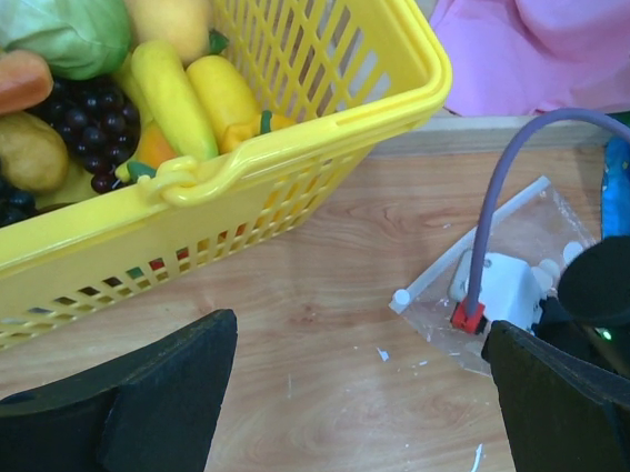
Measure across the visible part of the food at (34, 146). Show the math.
Physical span ≈ 5.8 cm
Endpoints: (34, 117), (34, 192)
Apparent span = 192 − 117 = 75 px
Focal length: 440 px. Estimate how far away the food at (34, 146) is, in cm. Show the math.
Depth = focal length × physical span / apparent span = 440 × 5.8 / 75 = 34.0 cm
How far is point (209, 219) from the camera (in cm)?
25.0
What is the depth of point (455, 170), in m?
0.501
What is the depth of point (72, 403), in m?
0.069
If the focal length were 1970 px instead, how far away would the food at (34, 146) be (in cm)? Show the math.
Depth = focal length × physical span / apparent span = 1970 × 5.8 / 75 = 152.3 cm
